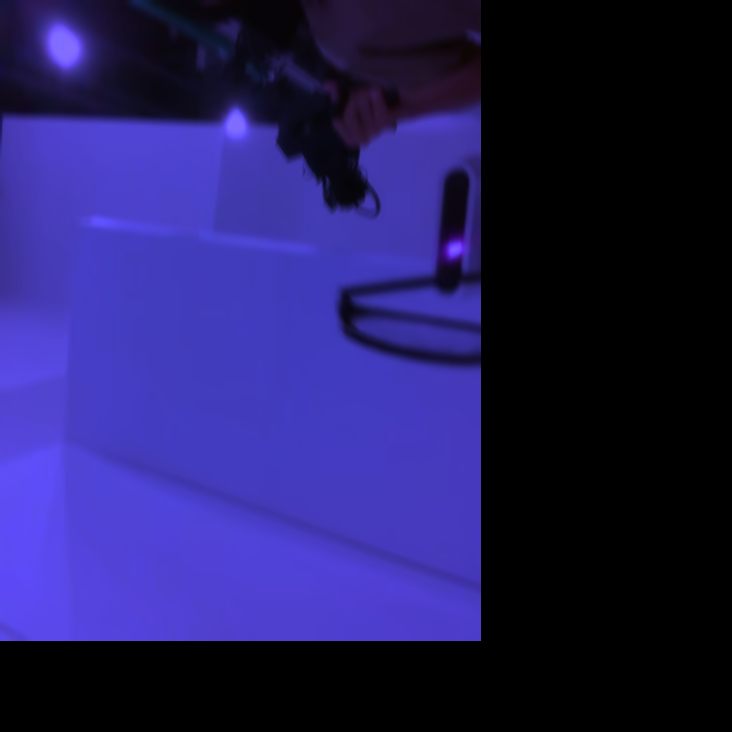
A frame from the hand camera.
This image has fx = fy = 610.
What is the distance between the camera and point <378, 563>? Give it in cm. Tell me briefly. Roughly 79.3 cm from the viewpoint.
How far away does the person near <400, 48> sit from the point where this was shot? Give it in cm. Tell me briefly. Close to 86.5 cm.
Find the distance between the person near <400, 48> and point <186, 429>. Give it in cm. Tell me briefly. It's about 63.7 cm.
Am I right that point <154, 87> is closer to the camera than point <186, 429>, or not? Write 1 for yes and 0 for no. 0
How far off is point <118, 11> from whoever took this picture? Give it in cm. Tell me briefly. It's about 345.1 cm away.
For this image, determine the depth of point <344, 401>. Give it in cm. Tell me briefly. Its depth is about 81.9 cm.
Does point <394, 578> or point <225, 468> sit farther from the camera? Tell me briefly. Point <225, 468> is the farther one.
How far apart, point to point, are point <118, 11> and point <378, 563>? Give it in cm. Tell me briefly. Looks like 348.1 cm.
